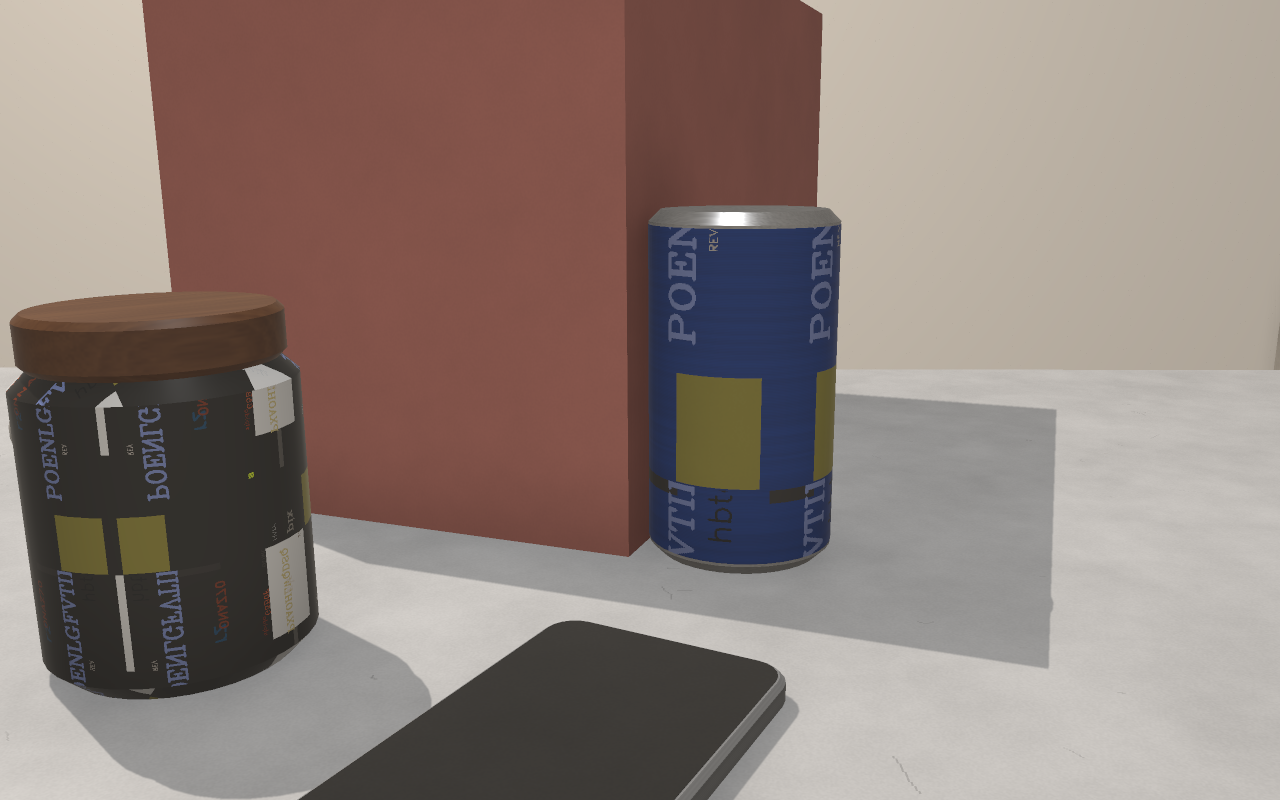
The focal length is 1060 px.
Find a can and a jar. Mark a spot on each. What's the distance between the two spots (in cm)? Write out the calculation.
Can: at (742, 384), depth ≈ 34.3 cm
Jar: at (162, 489), depth ≈ 26.3 cm
Difference across the image ≈ 15.4 cm
Depth difference = 34.3 − 26.3 = 8.0 cm
Straight-line distance = √(difference across the image² + depth difference²) = √(15.4² + 8.0²) = 17.4 cm
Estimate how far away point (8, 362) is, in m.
3.69
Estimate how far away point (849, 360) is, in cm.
387.5
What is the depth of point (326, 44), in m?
0.38
